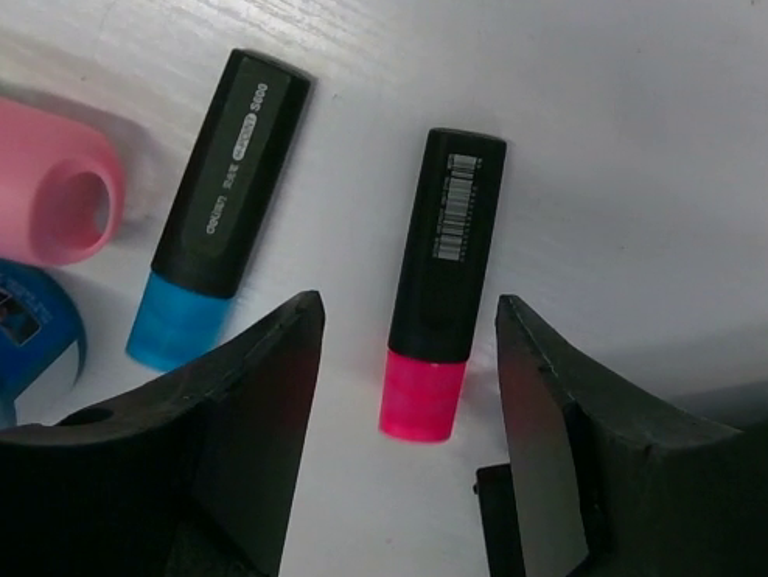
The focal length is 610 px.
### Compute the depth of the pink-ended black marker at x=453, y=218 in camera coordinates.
18.4 cm

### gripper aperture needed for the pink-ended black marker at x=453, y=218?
2.6 cm

